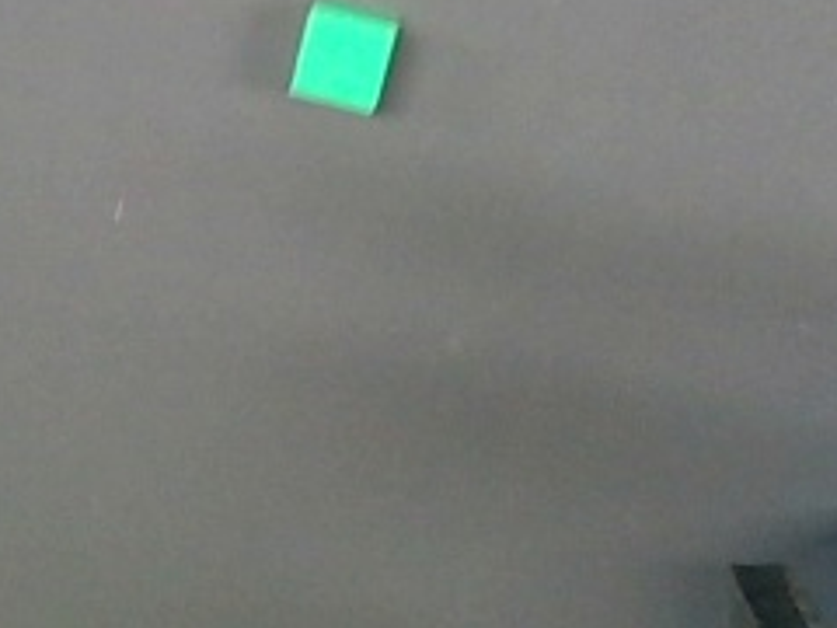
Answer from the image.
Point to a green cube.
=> 343,57
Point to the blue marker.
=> Not in this picture
